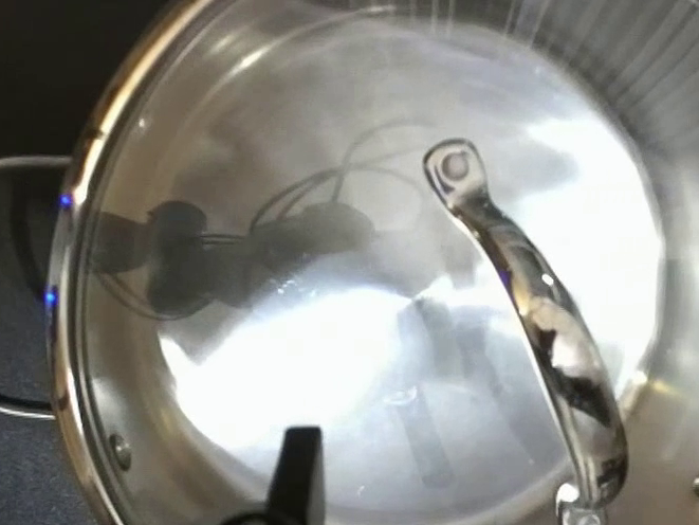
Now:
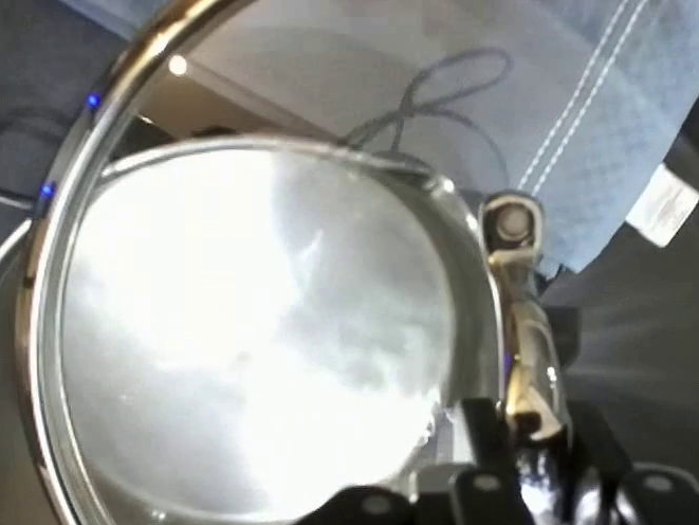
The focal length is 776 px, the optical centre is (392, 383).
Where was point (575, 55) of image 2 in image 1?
out of view
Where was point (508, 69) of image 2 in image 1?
out of view
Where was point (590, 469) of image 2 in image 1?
on the gripper
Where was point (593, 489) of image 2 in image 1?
on the gripper
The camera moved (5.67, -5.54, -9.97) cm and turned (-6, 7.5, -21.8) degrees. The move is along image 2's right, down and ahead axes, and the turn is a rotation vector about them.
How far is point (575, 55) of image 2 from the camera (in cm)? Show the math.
Match in image 1: out of view, so can't triangulate
Depth by eye ≈ 39.8 cm
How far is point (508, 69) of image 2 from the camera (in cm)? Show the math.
Match in image 1: out of view, so can't triangulate
Depth by eye ≈ 39.2 cm
